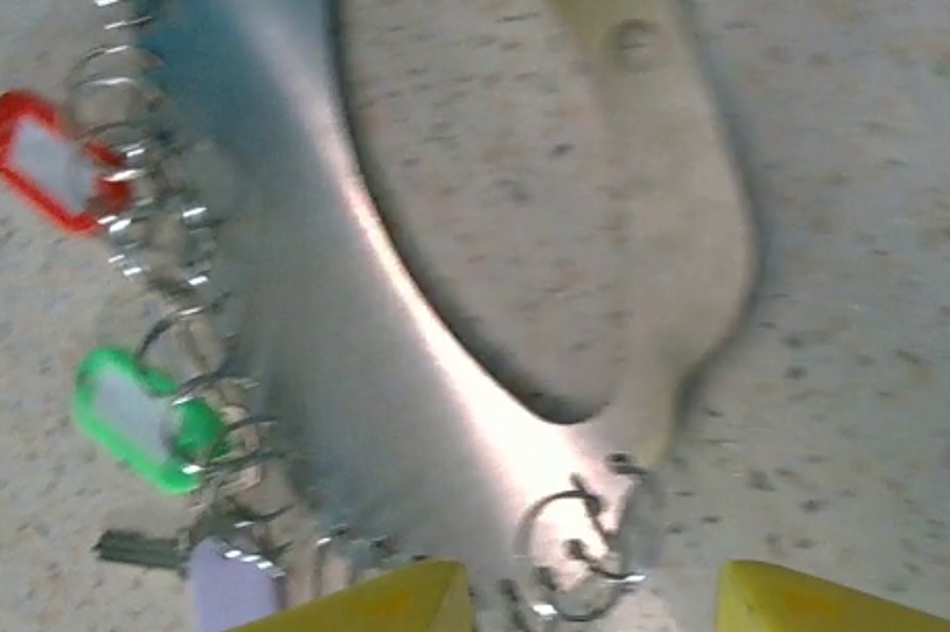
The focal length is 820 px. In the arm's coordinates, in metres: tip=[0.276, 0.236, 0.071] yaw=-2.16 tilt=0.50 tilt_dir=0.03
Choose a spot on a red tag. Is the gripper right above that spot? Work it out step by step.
Red tag: pixel (32, 154)
Going straight down, the gripper lands at: (689, 464)
Offset right in the picture ≈ -0.164 m
Offset up in the picture ≈ 0.065 m
Picture right, in the arm's axes = (cos(yaw), sin(yaw)) = (cos(-2.16), sin(-2.16)) = (-0.556, -0.831)
Picture up, in the arm's axes = (-sin(yaw), cos(yaw)) = (0.831, -0.556)
Move = offset right × picture right + offset up × picture up = -0.164 × (-0.556, -0.831) + 0.065 × (0.831, -0.556) = (0.145, 0.100) m
Goal = tip + move = (0.276, 0.236) + (0.145, 0.100) = (0.421, 0.336) m
Length of the move = √(0.145² + 0.100²) = 0.176 m
Lined up (within 0.02 m)? 0.176 ≥ 0.02, so no
